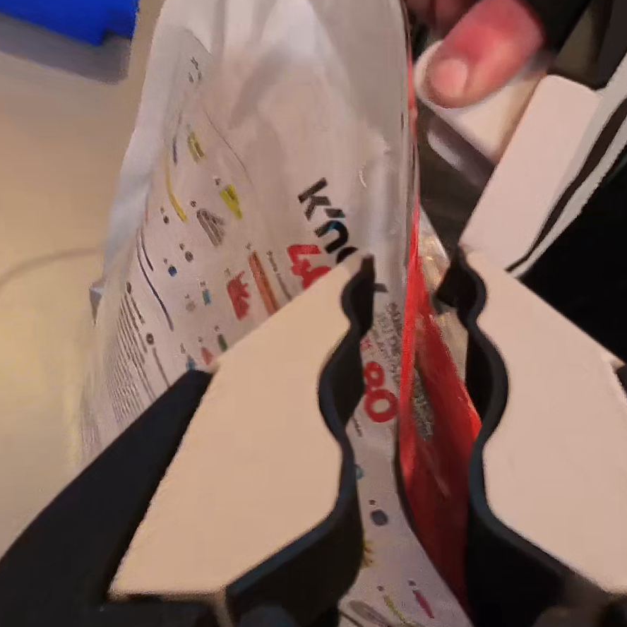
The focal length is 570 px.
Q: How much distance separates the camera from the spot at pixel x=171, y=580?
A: Depth: 68 mm.
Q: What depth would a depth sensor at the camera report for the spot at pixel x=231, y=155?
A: Close to 190 mm.
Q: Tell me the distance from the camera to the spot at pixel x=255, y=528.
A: 71 mm from the camera.
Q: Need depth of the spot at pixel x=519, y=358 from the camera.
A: Approximately 92 mm.
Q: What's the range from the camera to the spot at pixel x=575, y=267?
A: Looks like 341 mm.
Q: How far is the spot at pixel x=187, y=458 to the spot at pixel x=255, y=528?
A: It's about 17 mm.
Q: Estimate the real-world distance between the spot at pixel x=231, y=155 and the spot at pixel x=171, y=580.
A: Close to 146 mm.
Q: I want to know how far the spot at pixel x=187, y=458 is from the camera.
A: 83 mm, roughly.
